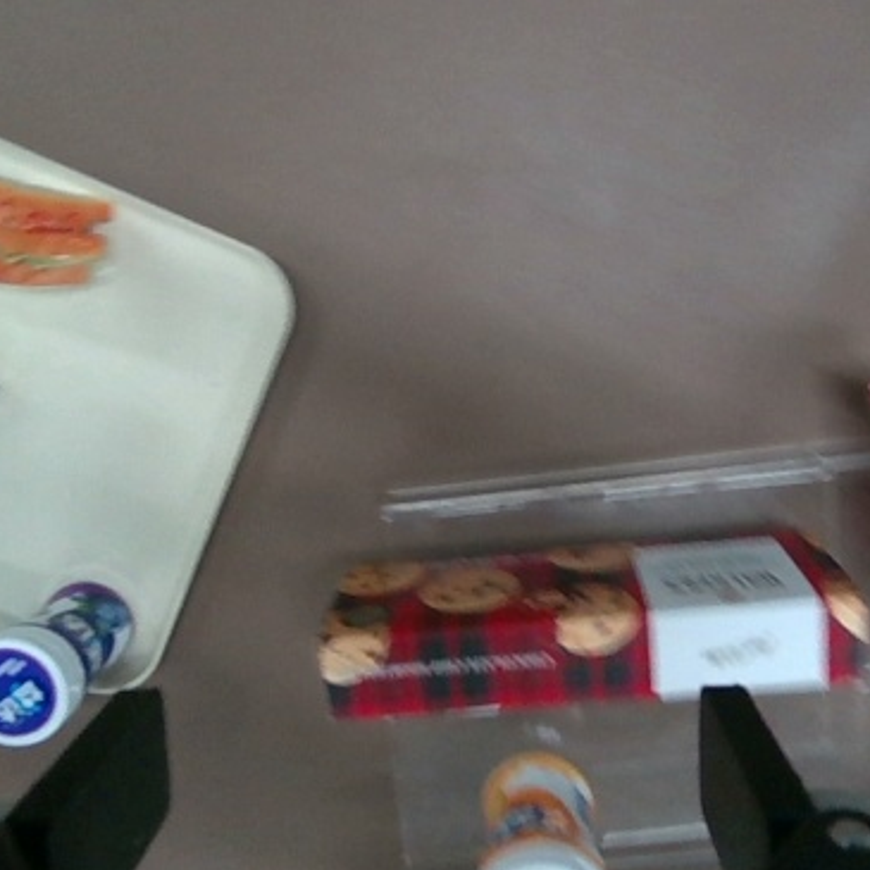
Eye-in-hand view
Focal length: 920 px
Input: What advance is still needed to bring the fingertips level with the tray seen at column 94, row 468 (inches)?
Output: Close to 13.5 in.
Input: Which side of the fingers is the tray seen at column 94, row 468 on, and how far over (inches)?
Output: It comes to 8.4 in left.
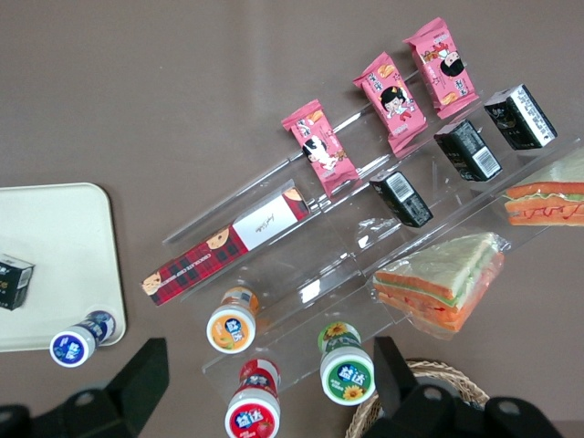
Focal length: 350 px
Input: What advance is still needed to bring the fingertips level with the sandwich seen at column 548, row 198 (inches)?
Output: Close to 8.3 in.
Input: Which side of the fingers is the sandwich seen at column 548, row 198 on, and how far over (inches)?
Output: It comes to 10.5 in right.
